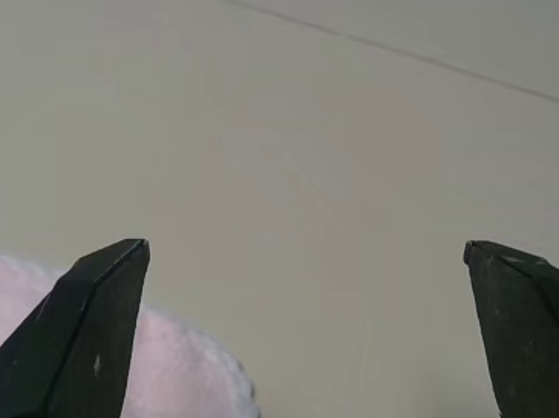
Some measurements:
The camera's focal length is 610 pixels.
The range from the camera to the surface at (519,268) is 4.1 in.
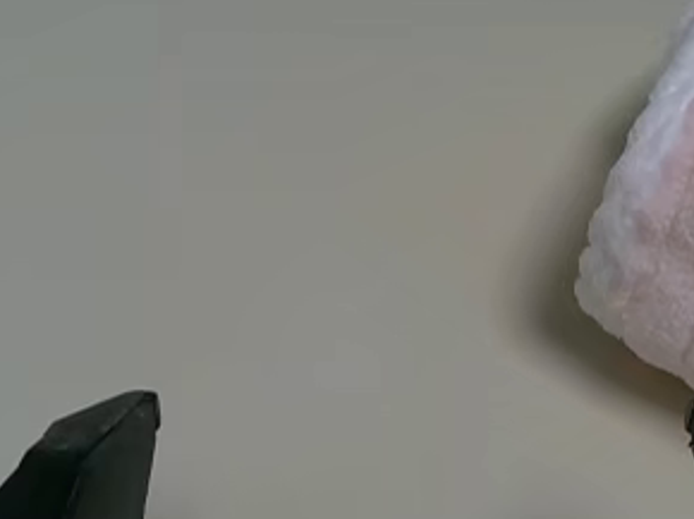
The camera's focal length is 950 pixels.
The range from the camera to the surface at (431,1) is 12.4 in.
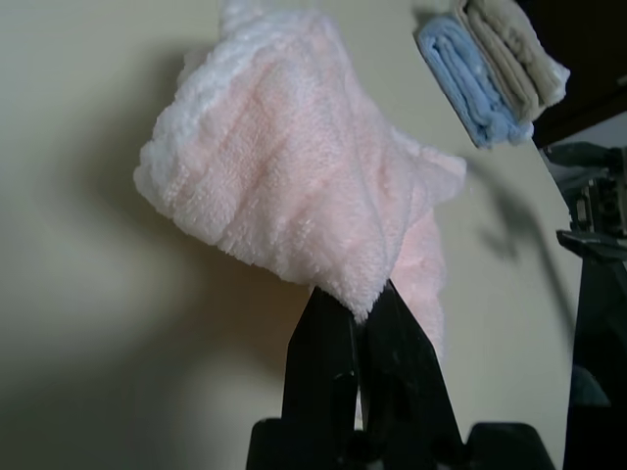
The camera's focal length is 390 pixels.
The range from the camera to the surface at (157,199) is 3.9 in.
